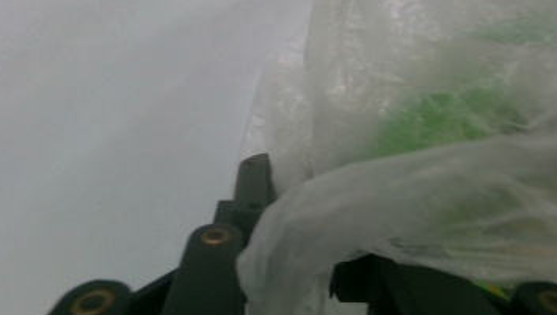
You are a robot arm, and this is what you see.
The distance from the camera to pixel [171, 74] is 13.8 cm.
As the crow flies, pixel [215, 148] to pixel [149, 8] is 6.9 cm.
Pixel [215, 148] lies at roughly 13.3 cm from the camera.
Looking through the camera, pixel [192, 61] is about 14.1 cm away.
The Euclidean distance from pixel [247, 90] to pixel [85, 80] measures 6.5 cm.
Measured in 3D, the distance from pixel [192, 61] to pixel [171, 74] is 1.0 cm.
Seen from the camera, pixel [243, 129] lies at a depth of 13.1 cm.
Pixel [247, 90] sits 13.9 cm from the camera.
